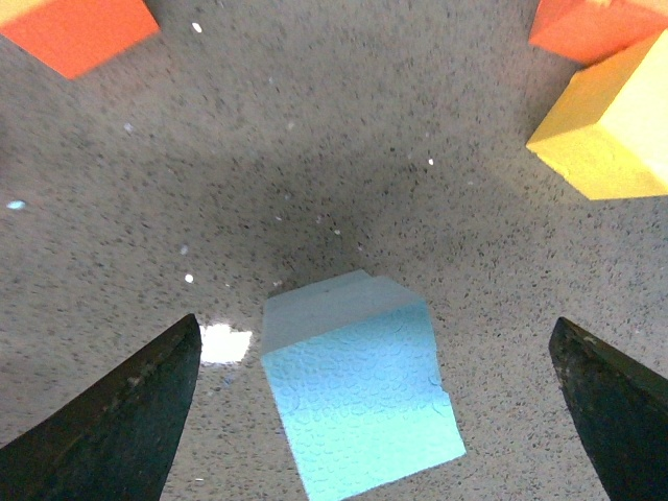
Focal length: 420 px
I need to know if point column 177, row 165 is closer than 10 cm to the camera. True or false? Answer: False
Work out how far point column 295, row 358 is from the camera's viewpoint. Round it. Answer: About 13 cm.
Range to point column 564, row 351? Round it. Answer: Estimated at 9 cm.
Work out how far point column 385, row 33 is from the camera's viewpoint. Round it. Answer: About 24 cm from the camera.
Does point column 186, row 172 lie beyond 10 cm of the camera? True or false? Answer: True
